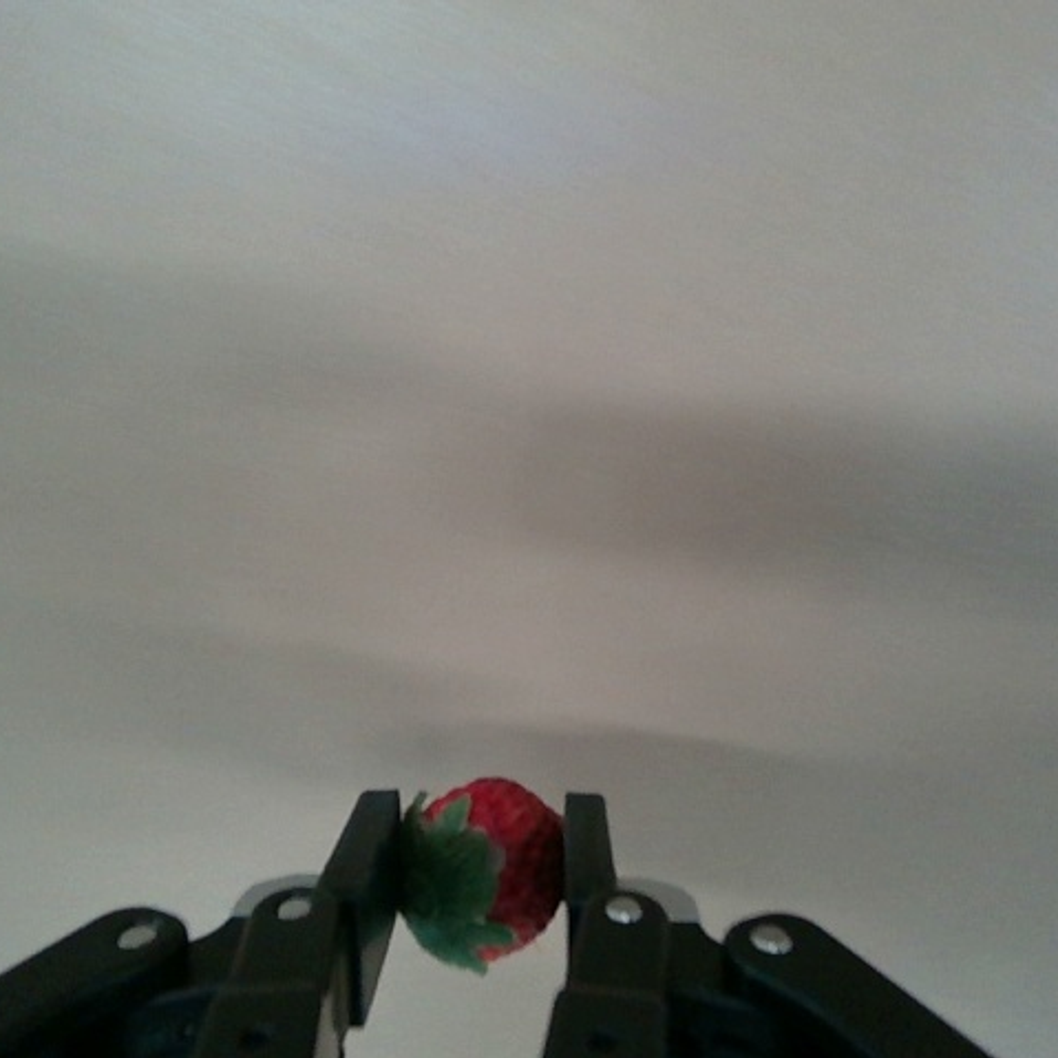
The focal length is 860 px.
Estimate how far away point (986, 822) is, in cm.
19.5
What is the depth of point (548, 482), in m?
0.18
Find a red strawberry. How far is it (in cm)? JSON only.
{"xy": [484, 873], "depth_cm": 14.3}
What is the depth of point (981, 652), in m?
0.18
